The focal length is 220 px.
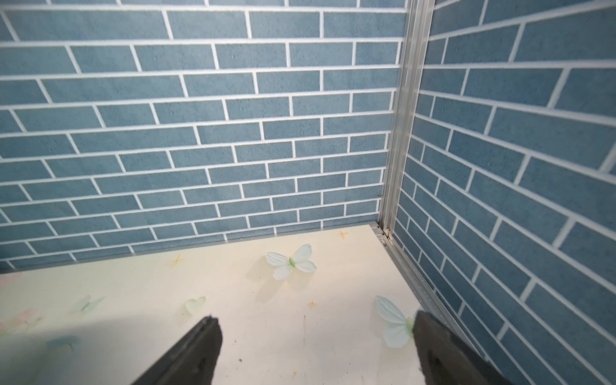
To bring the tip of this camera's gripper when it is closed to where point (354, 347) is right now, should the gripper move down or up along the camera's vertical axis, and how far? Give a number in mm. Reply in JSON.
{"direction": "down", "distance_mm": 149}

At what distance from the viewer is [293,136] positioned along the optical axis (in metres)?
0.446

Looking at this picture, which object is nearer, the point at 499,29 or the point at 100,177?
the point at 499,29

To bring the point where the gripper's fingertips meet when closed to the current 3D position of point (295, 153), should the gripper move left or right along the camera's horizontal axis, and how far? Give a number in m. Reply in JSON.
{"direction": "left", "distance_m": 0.034}

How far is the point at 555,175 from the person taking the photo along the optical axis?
0.222 metres

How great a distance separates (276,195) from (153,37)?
1.093ft

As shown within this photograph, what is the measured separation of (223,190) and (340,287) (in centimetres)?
31.6

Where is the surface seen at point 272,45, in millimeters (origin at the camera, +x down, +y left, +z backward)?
(-249, 67, -374)

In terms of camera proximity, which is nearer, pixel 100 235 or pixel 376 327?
pixel 376 327

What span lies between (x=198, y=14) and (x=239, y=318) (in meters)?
0.466

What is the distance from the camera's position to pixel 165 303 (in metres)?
0.395

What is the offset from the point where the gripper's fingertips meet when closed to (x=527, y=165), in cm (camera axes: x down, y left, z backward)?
(-8.8, -24.8, -15.2)

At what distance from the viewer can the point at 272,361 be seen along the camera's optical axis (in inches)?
11.93

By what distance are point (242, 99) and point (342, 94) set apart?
191mm

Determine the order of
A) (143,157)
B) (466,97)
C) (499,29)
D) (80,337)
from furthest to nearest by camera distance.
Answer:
(143,157)
(80,337)
(466,97)
(499,29)

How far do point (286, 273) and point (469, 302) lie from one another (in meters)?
0.320

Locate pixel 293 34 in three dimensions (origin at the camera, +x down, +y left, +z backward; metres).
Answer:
(-0.263, 0.030, -0.370)

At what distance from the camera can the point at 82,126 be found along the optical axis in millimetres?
404

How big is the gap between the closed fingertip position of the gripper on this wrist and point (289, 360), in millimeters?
263

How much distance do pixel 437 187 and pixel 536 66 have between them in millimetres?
203

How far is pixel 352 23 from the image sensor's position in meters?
0.370

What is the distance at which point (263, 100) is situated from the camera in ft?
1.350

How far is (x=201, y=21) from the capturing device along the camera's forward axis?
1.152 ft

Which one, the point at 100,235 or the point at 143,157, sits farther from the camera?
the point at 100,235

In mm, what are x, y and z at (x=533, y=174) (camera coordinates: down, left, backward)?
(-26, -250, -243)

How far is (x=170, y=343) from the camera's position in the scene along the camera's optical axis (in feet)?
1.089

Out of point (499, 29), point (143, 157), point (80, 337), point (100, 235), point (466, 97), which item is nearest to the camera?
point (499, 29)
